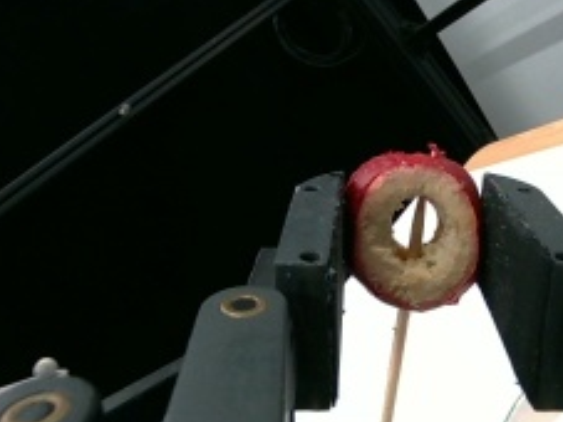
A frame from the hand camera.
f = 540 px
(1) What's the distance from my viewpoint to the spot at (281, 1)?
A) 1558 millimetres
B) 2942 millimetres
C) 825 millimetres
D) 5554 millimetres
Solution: A) 1558 millimetres
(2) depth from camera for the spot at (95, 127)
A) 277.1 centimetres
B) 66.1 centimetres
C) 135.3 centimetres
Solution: C) 135.3 centimetres
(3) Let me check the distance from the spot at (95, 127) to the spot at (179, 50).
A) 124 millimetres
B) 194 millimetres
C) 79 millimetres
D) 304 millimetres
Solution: D) 304 millimetres
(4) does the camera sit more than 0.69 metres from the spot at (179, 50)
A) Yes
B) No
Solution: A) Yes
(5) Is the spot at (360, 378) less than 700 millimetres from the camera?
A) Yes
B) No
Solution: A) Yes
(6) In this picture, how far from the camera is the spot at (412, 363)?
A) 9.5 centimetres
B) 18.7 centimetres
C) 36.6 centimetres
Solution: C) 36.6 centimetres
